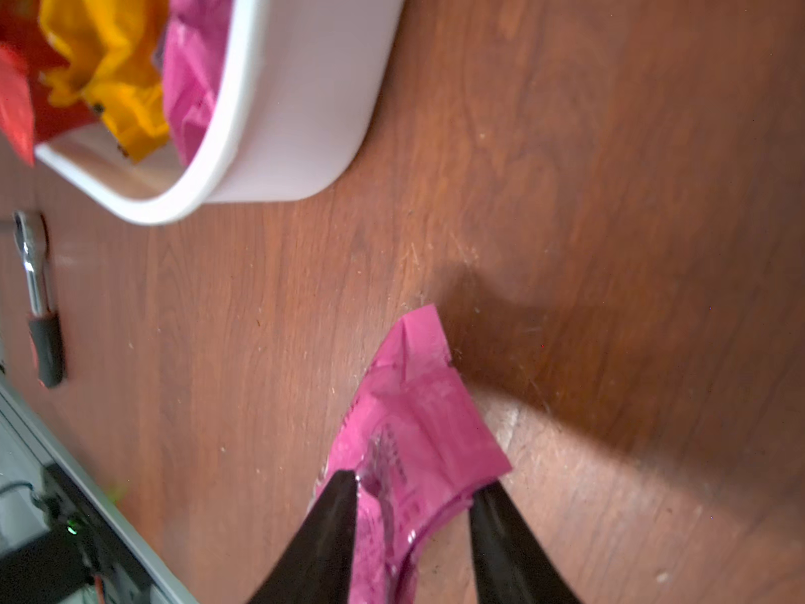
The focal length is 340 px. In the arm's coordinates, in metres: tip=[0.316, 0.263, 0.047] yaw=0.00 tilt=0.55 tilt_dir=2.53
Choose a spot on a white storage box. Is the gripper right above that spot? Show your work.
White storage box: pixel (283, 120)
Spot straight below the gripper: (418, 490)
Gap right in the image ≈ -0.035 m
Gap up in the image ≈ 0.094 m
Image right, in the arm's axes = (cos(yaw), sin(yaw)) = (cos(0.00), sin(0.00)) = (1.000, 0.000)
Image up, in the arm's axes = (-sin(yaw), cos(yaw)) = (0.000, 1.000)
Move = gap right · image right + gap up · image up = -0.035 · (1.000, 0.000) + 0.094 · (0.000, 1.000) = (-0.035, 0.094) m
New position = tip + move = (0.316, 0.263) + (-0.035, 0.094) = (0.281, 0.357) m
Distance to move = √((-0.035)² + 0.094²) = 0.100 m
Lined up (within 0.02 m)? 0.100 ≥ 0.02, so no
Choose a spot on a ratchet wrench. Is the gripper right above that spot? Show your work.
Ratchet wrench: pixel (34, 272)
Spot straight below the gripper: (418, 490)
Gap right in the image ≈ -0.386 m
Gap up in the image ≈ 0.037 m
Image right, in the arm's axes = (cos(yaw), sin(yaw)) = (cos(0.00), sin(0.00)) = (1.000, 0.000)
Image up, in the arm's axes = (-sin(yaw), cos(yaw)) = (0.000, 1.000)
Move = gap right · image right + gap up · image up = -0.386 · (1.000, 0.000) + 0.037 · (0.000, 1.000) = (-0.386, 0.037) m
New position = tip + move = (0.316, 0.263) + (-0.386, 0.037) = (-0.070, 0.300) m
Distance to move = √((-0.386)² + 0.037²) = 0.388 m
Lined up (within 0.02 m)? 0.388 ≥ 0.02, so no
